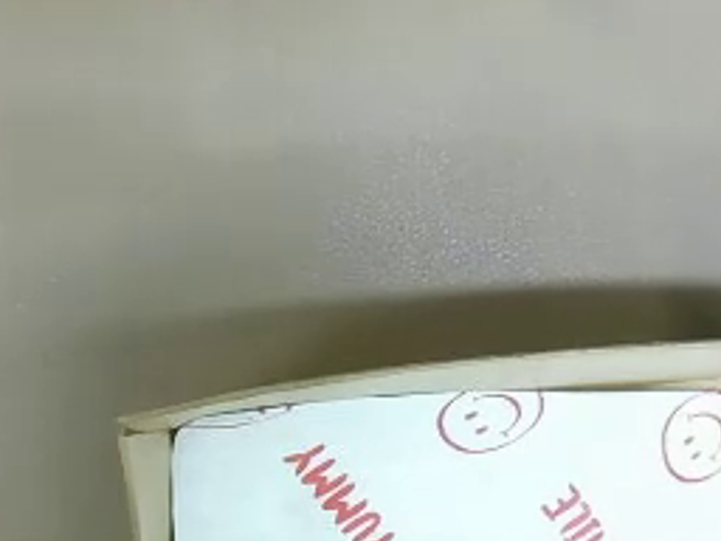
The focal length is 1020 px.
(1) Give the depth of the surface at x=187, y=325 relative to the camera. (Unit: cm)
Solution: The distance from the camera to the surface at x=187, y=325 comes out to 16.5 cm.
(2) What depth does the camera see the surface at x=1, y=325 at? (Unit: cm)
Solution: From where the picture was taken, the surface at x=1, y=325 is about 15.9 cm away.
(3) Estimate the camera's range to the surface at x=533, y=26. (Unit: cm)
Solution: The distance from the camera to the surface at x=533, y=26 comes out to 17.0 cm.
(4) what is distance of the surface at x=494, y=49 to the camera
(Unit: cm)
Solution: From the viewpoint of this photo, the surface at x=494, y=49 is 16.9 cm away.
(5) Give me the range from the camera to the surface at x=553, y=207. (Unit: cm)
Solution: The range from the camera to the surface at x=553, y=207 is 17.4 cm.
